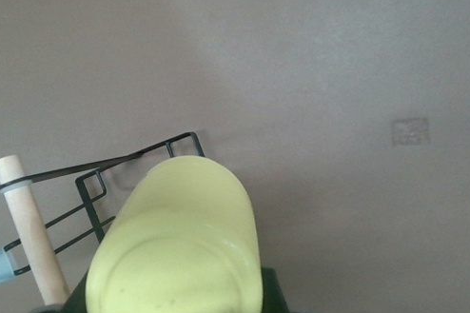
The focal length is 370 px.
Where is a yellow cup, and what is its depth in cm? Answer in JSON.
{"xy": [173, 284], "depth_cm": 11.6}
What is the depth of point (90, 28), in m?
0.37
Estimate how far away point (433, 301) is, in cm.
31.9
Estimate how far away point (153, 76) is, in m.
0.36
